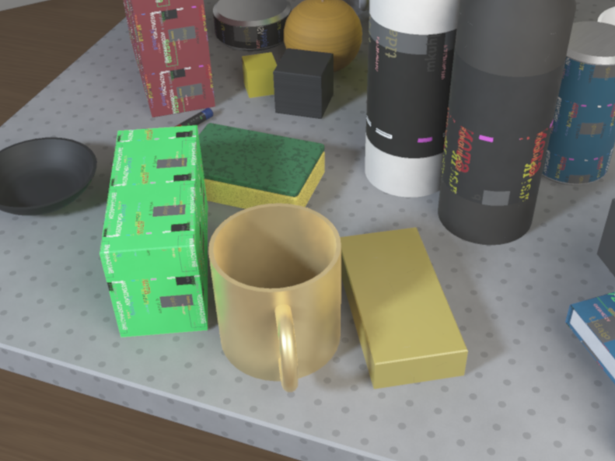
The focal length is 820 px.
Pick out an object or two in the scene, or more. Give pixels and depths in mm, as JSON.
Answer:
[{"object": "bowl", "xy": [43, 175], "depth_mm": 718}, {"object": "sponge", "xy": [258, 167], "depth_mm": 676}, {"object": "cube", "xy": [303, 83], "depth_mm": 761}, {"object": "can", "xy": [251, 22], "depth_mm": 862}]

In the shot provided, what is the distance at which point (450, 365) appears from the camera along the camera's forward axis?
0.536m

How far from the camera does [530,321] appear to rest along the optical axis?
58.1 cm

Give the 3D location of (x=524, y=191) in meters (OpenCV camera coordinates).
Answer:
(0.162, -0.029, 0.613)

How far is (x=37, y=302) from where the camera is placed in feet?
1.991

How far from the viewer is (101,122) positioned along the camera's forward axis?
0.786 m

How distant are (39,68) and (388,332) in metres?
2.368

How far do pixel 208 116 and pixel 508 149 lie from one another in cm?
31.3

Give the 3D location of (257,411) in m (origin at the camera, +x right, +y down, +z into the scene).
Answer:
(-0.032, 0.116, 0.528)

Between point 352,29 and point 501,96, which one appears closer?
point 501,96

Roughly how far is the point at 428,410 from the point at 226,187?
25.4 cm

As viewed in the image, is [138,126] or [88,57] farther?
[88,57]

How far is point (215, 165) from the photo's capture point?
68.0cm

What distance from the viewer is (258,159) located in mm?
684

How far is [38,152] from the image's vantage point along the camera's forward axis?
0.722 metres

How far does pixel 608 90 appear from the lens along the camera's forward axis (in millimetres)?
632

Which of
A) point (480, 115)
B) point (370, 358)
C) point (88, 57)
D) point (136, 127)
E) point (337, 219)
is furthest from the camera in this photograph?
point (88, 57)

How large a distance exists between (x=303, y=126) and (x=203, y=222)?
0.195 meters
